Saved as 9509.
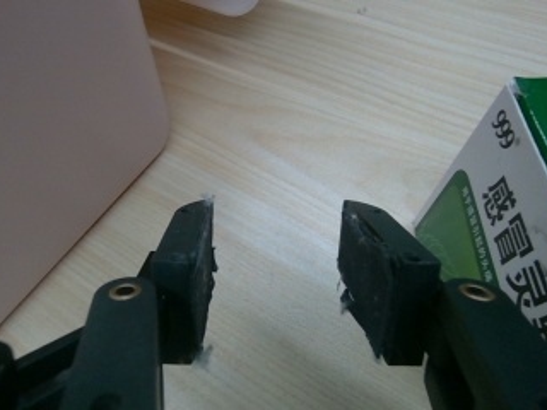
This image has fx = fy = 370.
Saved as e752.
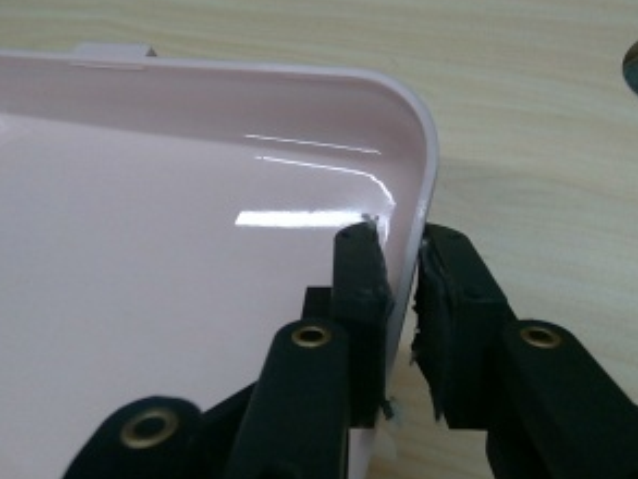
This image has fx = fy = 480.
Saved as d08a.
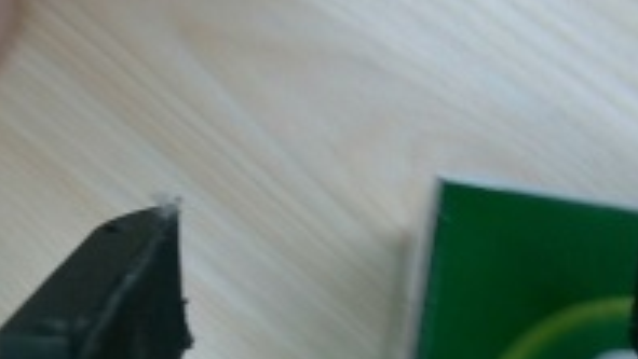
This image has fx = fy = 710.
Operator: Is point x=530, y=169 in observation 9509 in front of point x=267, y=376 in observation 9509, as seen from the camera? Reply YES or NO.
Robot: YES
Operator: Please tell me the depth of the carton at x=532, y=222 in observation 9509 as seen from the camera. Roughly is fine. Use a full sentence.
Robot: From the lens, the carton at x=532, y=222 in observation 9509 is about 0.09 m away.
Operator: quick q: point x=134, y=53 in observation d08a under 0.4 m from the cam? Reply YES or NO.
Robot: YES
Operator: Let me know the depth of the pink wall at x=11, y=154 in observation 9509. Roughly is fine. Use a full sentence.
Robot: Relative to the camera, the pink wall at x=11, y=154 in observation 9509 sits at a depth of 0.11 m.
